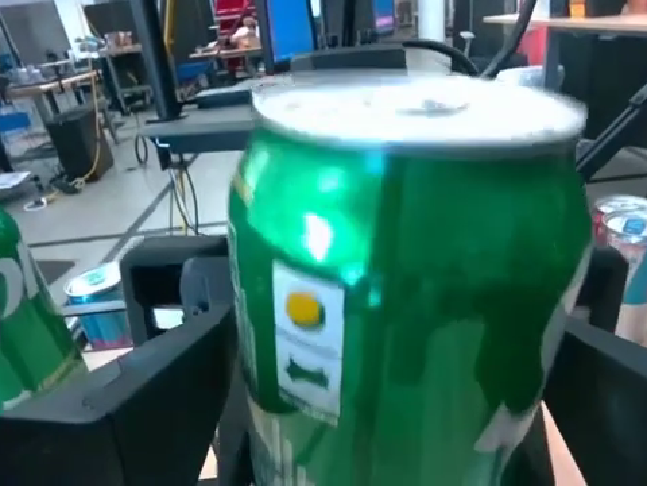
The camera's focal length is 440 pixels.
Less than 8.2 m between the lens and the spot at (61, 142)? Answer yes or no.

yes

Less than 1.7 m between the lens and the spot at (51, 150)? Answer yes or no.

no

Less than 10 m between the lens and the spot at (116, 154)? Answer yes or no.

yes

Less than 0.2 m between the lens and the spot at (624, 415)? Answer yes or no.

yes

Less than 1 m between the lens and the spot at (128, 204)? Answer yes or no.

no

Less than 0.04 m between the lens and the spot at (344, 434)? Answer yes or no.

no

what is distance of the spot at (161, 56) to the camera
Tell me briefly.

Approximately 0.92 m.

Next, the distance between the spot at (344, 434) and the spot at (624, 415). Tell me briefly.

approx 0.05 m

